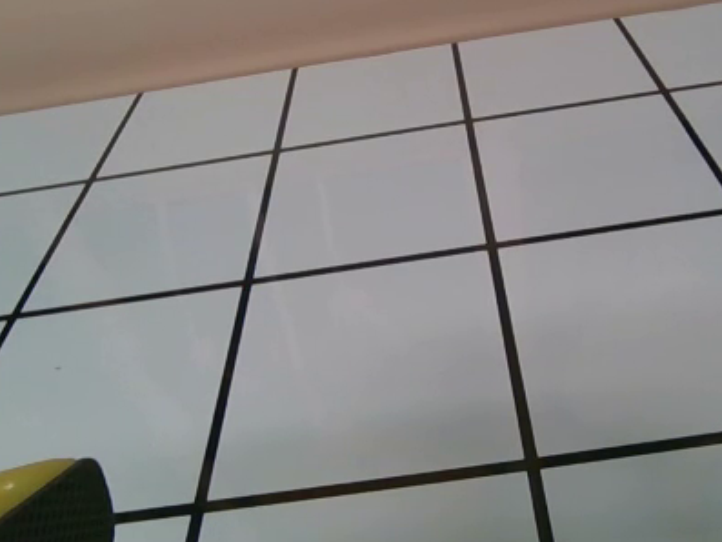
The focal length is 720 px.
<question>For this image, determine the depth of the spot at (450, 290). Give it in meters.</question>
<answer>0.273</answer>
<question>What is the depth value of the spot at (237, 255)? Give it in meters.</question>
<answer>0.316</answer>
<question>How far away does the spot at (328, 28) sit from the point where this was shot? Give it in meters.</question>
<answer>0.462</answer>
